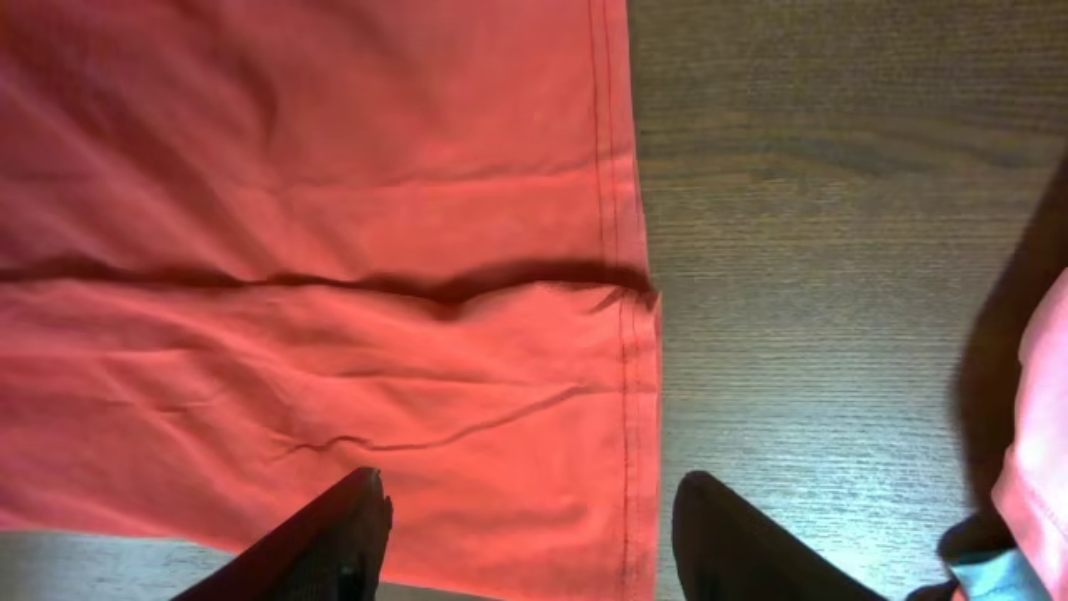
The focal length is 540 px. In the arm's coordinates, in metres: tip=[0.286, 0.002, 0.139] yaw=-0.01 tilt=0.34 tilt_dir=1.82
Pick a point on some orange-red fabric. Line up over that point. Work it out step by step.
Orange-red fabric: pixel (324, 291)
Spot straight below the gripper: (561, 344)
Error right in the picture ≈ -0.111 m
Error up in the picture ≈ 0.023 m
Picture right, in the arm's axes = (cos(yaw), sin(yaw)) = (cos(-0.01), sin(-0.01)) = (1.000, -0.010)
Picture up, in the arm's axes = (-sin(yaw), cos(yaw)) = (0.010, 1.000)
Move = error right × picture right + error up × picture up = -0.111 × (1.000, -0.010) + 0.023 × (0.010, 1.000) = (-0.111, 0.024) m
Goal = tip + move = (0.286, 0.002) + (-0.111, 0.024) = (0.175, 0.026) m
Distance to move = √((-0.111)² + 0.024²) = 0.114 m
Lined up to begin with (within 0.02 m)? 0.114 ≥ 0.02, so no
